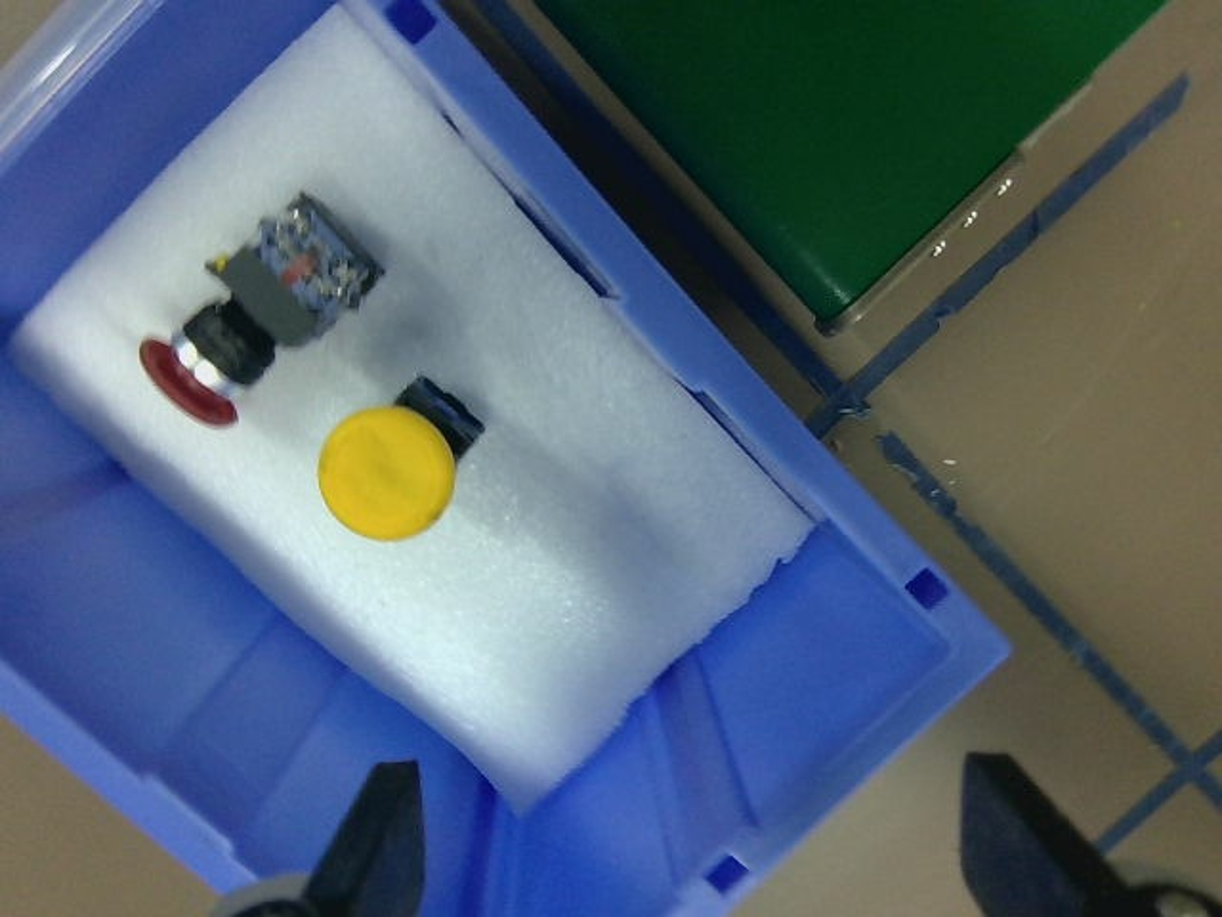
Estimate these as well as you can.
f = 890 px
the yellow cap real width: 1.5 in
